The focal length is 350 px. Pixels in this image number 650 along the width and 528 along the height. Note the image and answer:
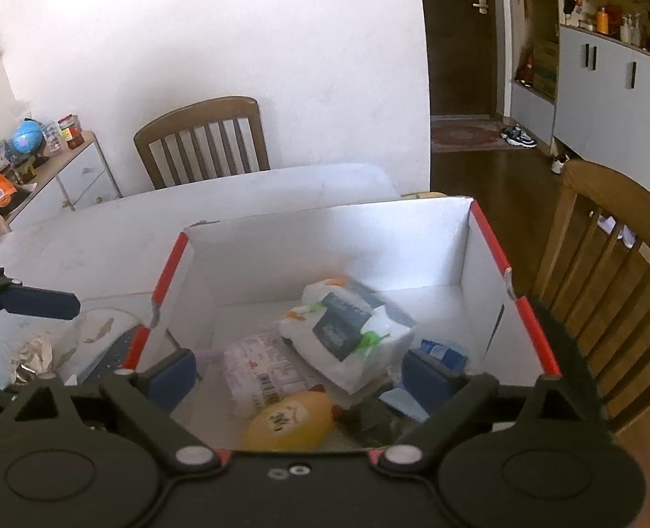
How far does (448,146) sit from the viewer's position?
229.9 centimetres

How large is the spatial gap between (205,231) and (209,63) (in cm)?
100.1

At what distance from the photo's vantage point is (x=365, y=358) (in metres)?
0.264

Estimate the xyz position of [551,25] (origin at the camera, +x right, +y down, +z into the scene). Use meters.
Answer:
(1.603, -1.642, 1.655)

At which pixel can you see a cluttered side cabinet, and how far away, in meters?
(71, 170), 0.997 meters

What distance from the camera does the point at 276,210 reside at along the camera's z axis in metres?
0.528

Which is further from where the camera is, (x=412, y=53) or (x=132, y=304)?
(x=412, y=53)

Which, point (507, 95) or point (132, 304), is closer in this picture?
point (132, 304)

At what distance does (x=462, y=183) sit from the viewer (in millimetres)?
1964

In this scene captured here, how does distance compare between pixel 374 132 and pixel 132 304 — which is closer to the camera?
pixel 132 304

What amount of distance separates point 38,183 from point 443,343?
48.01 inches

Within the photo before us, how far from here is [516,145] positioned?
2.245 metres

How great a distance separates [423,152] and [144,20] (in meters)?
1.143

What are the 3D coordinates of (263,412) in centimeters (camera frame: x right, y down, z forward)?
(-4.3, 10.7, 23.6)

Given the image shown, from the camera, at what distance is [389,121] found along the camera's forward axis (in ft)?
3.983

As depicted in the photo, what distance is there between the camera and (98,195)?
3.827 feet

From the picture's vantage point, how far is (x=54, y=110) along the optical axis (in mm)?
1029

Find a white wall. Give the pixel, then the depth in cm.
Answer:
(213,41), 97.9 cm

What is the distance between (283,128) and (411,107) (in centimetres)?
47.4
